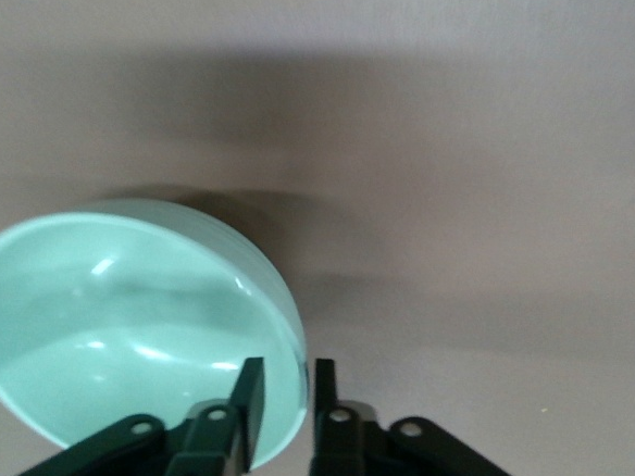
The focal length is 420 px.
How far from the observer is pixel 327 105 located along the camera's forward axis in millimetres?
163

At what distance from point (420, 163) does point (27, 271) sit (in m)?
0.164

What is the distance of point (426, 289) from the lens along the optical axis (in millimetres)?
197

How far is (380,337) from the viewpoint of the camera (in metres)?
0.214

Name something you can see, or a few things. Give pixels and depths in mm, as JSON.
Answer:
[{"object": "bowl", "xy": [121, 317], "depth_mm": 206}]

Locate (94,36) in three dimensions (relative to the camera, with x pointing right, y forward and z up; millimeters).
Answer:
(-86, 160, 78)

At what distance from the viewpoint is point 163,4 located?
5.99 inches

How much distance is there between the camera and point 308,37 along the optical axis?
0.498ft

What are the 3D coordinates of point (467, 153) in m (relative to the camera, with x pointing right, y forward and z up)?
(0.059, 0.166, 0.034)

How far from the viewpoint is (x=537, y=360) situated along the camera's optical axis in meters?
0.210

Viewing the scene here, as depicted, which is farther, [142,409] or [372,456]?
[142,409]

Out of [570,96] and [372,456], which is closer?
[372,456]

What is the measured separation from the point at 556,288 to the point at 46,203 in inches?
9.47

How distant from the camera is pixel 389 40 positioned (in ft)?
0.491

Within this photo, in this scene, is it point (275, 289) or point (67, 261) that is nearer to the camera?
point (275, 289)

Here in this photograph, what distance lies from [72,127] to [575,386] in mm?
271

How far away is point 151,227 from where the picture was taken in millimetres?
138

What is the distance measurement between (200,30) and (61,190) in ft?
0.331
